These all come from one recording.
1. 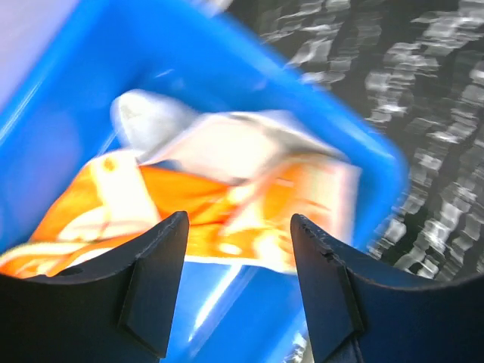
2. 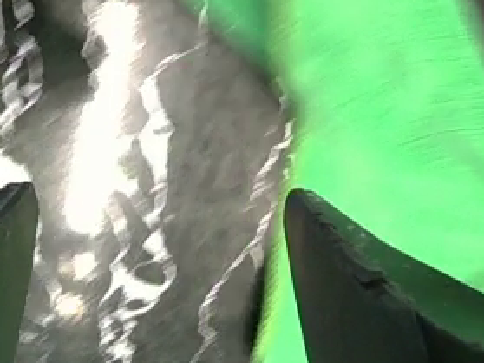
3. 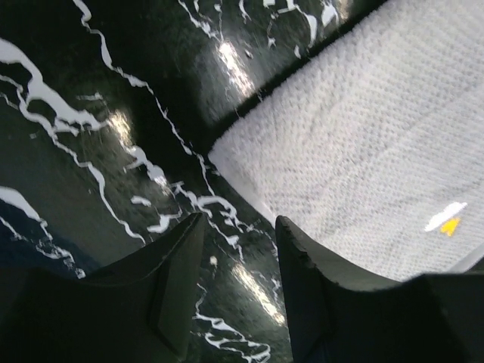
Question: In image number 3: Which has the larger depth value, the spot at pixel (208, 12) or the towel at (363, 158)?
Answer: towel at (363, 158)

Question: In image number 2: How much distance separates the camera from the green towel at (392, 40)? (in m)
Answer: 0.283

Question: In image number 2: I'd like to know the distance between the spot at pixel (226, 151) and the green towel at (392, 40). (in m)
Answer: 0.083

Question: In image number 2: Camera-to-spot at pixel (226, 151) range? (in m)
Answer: 0.280

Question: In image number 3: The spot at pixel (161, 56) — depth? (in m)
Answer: 0.144

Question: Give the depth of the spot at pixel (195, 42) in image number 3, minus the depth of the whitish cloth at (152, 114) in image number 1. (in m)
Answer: -0.182

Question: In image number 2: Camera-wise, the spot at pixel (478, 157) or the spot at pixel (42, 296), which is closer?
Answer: spot at pixel (42, 296)

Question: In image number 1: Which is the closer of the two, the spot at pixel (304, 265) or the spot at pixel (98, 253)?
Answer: spot at pixel (304, 265)

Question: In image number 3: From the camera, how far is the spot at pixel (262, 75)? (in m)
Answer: 0.161

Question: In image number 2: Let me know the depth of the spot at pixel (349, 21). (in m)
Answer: 0.273

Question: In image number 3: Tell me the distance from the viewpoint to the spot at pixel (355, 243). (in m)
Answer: 0.227

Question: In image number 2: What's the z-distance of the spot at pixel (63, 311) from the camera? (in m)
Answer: 0.277

